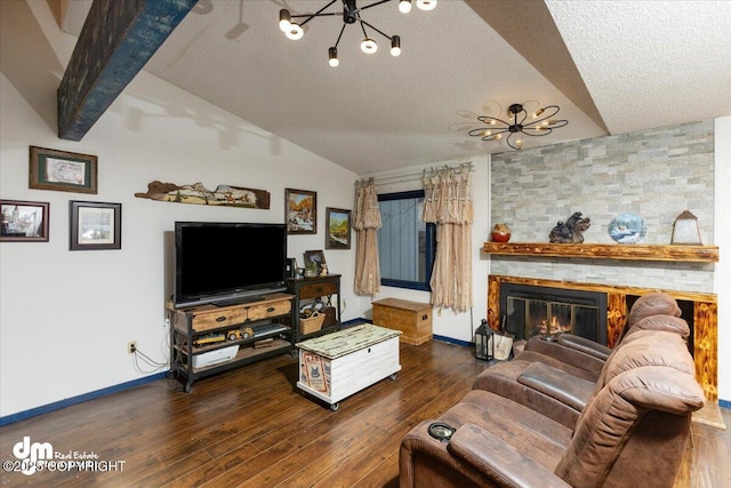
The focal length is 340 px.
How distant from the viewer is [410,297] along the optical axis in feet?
15.9

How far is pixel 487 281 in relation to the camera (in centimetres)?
405

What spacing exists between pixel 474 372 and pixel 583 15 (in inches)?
118

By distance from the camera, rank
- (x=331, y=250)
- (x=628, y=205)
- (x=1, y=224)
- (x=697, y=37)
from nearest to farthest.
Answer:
(x=697, y=37) < (x=1, y=224) < (x=628, y=205) < (x=331, y=250)

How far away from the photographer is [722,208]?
273 cm

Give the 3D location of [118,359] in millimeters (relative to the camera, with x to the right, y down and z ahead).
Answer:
(-2198, 1026, 3004)

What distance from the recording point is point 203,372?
309cm

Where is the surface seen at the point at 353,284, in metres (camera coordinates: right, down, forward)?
(-0.19, 0.62, 5.26)

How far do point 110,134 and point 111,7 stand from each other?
5.66 ft

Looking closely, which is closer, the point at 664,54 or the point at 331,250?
the point at 664,54

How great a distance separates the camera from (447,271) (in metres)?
4.29

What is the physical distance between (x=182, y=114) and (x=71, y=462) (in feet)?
9.68

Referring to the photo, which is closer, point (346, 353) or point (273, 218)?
point (346, 353)

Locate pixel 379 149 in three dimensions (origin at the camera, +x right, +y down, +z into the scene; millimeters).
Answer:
(178, -1181, 4211)

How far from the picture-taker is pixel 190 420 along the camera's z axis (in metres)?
2.56

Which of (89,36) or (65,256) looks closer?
(89,36)

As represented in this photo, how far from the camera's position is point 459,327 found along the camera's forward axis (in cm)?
430

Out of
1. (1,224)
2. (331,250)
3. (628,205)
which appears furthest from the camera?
(331,250)

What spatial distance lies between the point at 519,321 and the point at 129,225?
13.4 ft

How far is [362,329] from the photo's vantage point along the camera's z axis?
10.9ft

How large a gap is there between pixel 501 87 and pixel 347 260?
10.6ft

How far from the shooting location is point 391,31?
7.43ft

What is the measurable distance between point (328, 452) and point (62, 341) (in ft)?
7.61
